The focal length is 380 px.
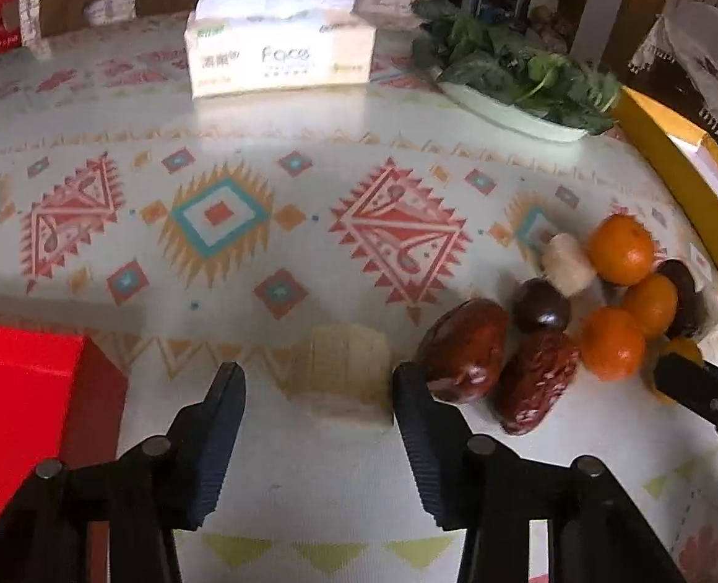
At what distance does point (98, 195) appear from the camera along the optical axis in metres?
0.174

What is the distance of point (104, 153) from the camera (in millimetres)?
196

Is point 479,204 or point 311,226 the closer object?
point 311,226

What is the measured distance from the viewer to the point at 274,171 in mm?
201

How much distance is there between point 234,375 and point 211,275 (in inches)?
2.47

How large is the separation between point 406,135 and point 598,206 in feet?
0.494

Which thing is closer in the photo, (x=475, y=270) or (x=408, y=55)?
(x=475, y=270)

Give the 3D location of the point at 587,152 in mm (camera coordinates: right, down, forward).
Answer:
(210, -120, 282)

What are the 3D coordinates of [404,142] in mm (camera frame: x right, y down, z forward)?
(31, -97, 236)

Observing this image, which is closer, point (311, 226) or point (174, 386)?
point (174, 386)

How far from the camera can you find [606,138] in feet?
1.040

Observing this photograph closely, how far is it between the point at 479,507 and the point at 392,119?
0.818 feet

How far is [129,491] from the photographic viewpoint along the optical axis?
0.059 metres

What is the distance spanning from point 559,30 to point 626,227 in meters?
3.438

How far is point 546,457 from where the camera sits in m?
0.131

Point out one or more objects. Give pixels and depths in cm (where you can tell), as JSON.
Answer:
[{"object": "dark plum", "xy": [541, 304], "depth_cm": 14.7}, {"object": "yellow box", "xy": [711, 202]}, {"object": "pale beige chunk", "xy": [346, 375], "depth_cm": 10.7}, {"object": "tissue box", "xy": [281, 54], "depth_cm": 22.8}]

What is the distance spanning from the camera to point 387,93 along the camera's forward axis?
0.277 meters

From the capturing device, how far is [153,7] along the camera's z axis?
0.507 metres
